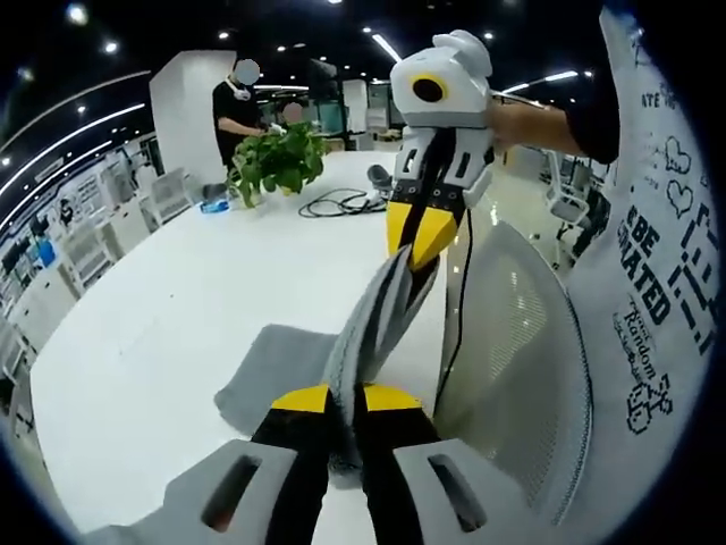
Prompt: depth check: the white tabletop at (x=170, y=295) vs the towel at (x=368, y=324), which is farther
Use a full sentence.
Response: In this photo, of the white tabletop at (x=170, y=295) and the towel at (x=368, y=324), the more distant one is the white tabletop.

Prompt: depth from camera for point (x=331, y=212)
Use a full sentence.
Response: Point (x=331, y=212) appears at a camera distance of 29.7 in.

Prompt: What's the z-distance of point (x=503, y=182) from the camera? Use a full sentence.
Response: From where the picture was taken, point (x=503, y=182) is about 149.1 in away.

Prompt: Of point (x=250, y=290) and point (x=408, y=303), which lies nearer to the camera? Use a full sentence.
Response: Of point (x=250, y=290) and point (x=408, y=303), the shallower in depth is point (x=408, y=303).

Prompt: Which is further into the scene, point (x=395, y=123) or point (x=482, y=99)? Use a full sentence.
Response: Of point (x=395, y=123) and point (x=482, y=99), the more remote from the camera is point (x=395, y=123).

